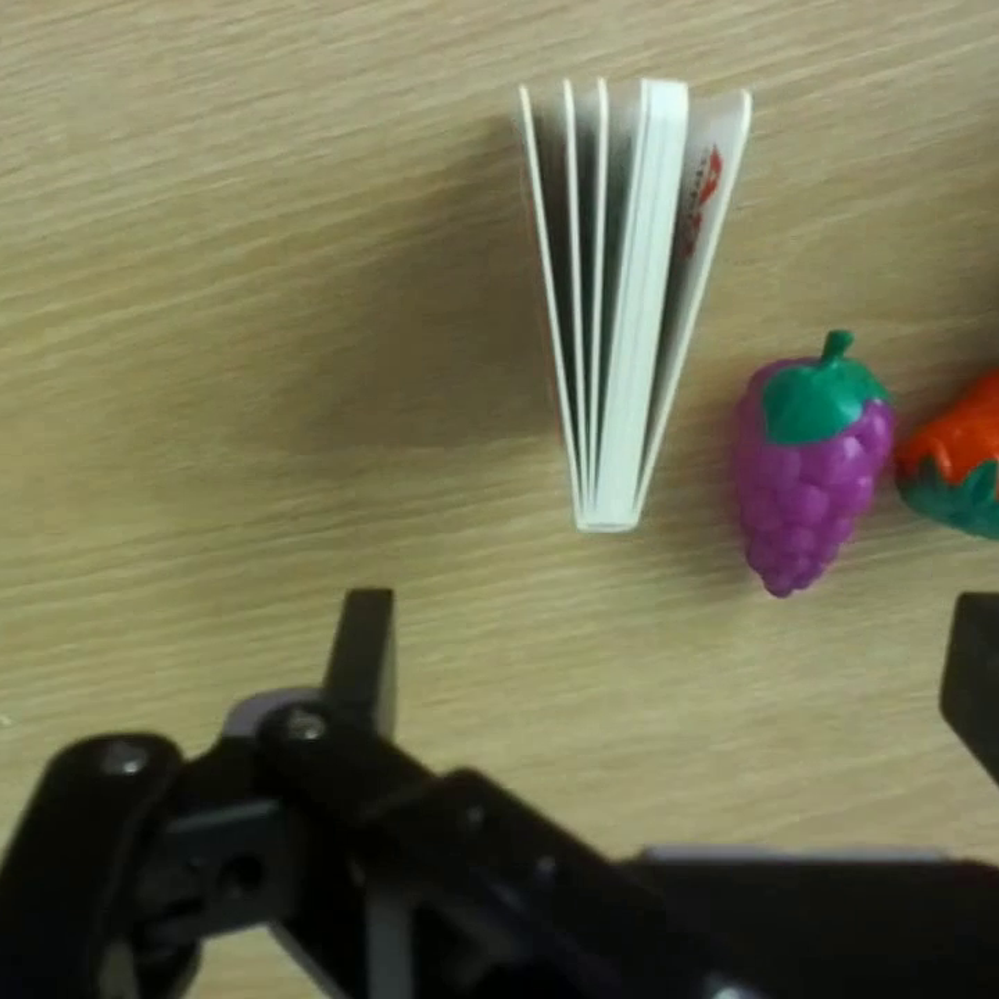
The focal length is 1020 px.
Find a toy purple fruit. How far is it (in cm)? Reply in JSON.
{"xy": [812, 414], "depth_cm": 27.6}
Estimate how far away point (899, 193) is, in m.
0.29
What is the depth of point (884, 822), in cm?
37.2
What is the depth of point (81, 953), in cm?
8.1
